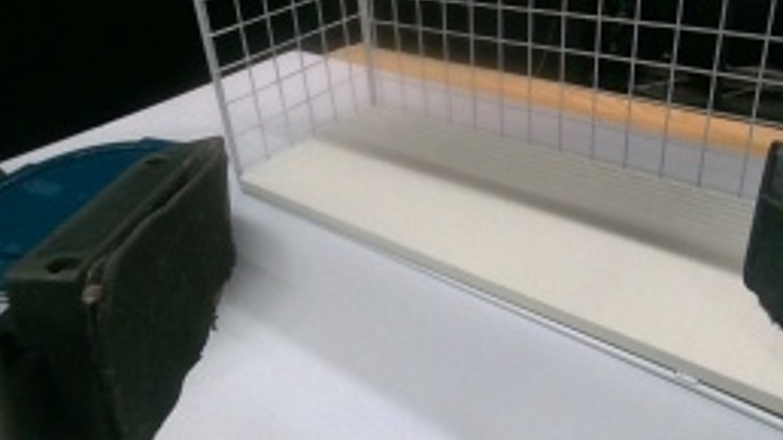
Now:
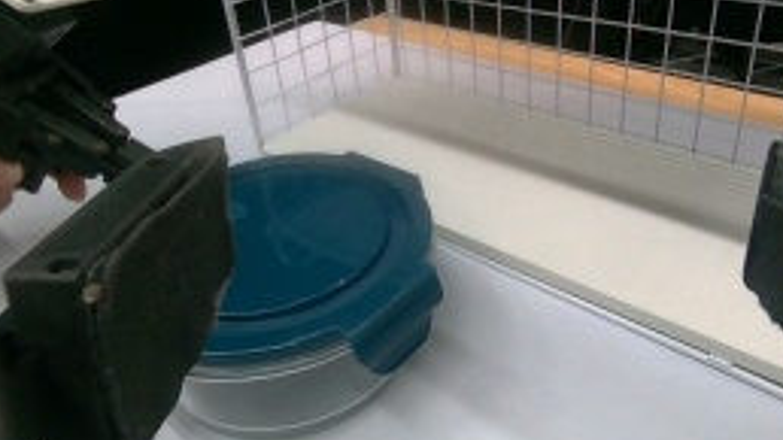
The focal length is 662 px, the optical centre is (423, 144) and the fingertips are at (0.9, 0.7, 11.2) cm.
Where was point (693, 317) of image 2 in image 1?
[662, 336]
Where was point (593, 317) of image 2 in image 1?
[564, 338]
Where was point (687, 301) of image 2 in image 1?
[656, 322]
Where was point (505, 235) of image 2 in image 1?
[477, 259]
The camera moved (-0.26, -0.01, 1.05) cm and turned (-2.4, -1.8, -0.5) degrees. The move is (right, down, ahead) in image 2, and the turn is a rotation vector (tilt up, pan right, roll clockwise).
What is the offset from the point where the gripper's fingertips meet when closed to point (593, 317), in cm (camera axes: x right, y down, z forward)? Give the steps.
Same point in image 1: (564, 338)
Lens distortion: small
Without the rotation = (564, 338) rotated by (2.4, 1.8, 0.5) degrees = (583, 311)
Disparity in x = 583 - 593 = -10 px
Pixels from centre = 583 - 423 = 160 px
Depth = (focal length * move right - pixels from centre * move ahead) / disparity = (662 * (-0.26) - 160 * 1.05) / (-10) = (-172.12 - 168) / (-10) = -340.12 / (-10) = 34.0 cm
Right of the camera = (x - centre x) * depth / focal length = (593 - 423) * 34.0 / 662 = 8.7 cm
Down from the camera = (y - centre y) * depth / focal length = (317 - 144) * 34.0 / 662 = 8.9 cm
Offset = (right, down, depth) - fingertips = (8.7, 8.9, 34.0) - (0.9, 0.7, 11.2) = (7.8, 8.2, 22.8) cm
Between the fingers? no
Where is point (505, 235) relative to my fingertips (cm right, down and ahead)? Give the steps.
Same point in image 1: (477, 259)
Lens distortion: small
Without the rotation = (477, 259) rotated by (2.4, 1.8, 0.5) degrees = (497, 231)
Disparity in x = 497 - 505 = -8 px, too small to triangulate
Depth: about 37.3 cm
Right of the camera = (x - centre x) * depth / focal length = (505 - 423) * 37.3 / 662 = 4.6 cm
Down from the camera = (y - centre y) * depth / focal length = (235 - 144) * 37.3 / 662 = 5.1 cm
Offset = (right, down, depth) - fingertips = (4.6, 5.1, 37.3) - (0.9, 0.7, 11.2) = (3.7, 4.4, 26.1) cm
Between the fingers? no
